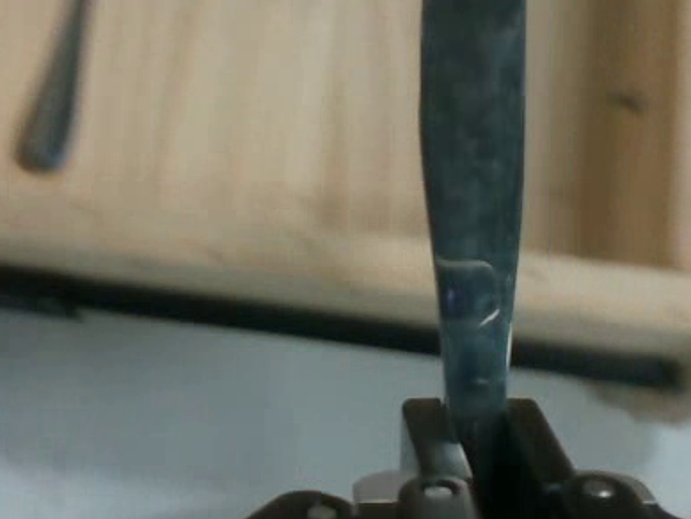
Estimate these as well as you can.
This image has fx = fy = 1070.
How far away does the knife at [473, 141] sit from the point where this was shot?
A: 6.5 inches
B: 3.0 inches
A

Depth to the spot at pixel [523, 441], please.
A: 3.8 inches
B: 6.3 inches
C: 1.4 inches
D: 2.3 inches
B

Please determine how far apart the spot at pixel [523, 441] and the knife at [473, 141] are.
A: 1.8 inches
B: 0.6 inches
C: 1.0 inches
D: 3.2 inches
A

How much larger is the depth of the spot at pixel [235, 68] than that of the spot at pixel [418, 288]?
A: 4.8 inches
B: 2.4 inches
A

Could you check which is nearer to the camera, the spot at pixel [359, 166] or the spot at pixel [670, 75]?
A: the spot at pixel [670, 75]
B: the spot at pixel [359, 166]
A

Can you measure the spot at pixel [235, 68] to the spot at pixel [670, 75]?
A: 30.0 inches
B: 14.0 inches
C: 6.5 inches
C

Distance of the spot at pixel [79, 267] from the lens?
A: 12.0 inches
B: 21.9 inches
A

